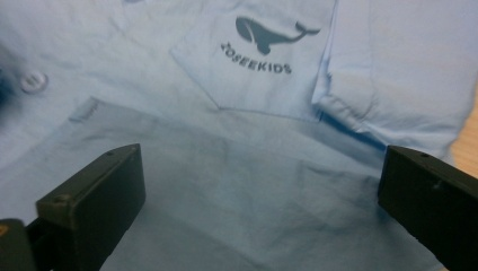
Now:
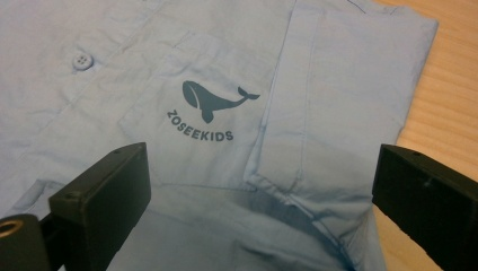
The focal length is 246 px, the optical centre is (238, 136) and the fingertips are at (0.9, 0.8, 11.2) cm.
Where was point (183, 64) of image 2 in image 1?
[236, 1]
